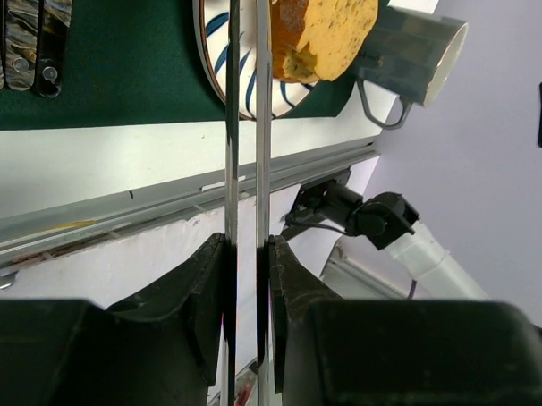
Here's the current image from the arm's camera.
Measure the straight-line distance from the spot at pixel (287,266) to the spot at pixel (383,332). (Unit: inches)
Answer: My estimate is 2.9 inches.
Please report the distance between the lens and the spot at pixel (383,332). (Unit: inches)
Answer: Estimated at 1.3 inches.
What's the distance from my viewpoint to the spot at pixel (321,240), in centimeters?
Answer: About 78.1 centimeters.
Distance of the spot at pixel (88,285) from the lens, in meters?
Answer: Roughly 0.259 meters from the viewpoint.
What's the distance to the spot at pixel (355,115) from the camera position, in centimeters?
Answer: 56.4 centimeters or so.
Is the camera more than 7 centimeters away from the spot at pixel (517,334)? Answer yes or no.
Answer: no
